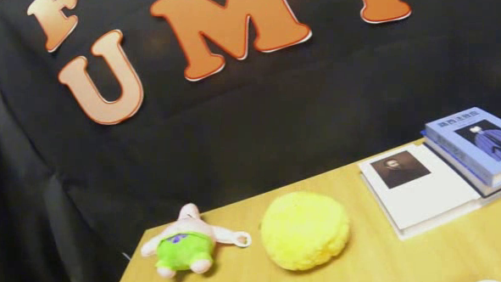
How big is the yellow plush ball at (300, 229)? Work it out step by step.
Physical size: about 15.2 cm
Edges: (264, 248), (343, 209)
Size in the image = sqrt((343 - 264)^2 + (248 - 209)^2) = 88 px
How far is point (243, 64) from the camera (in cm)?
65.5
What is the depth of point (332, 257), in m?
0.474
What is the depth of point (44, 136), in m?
0.786
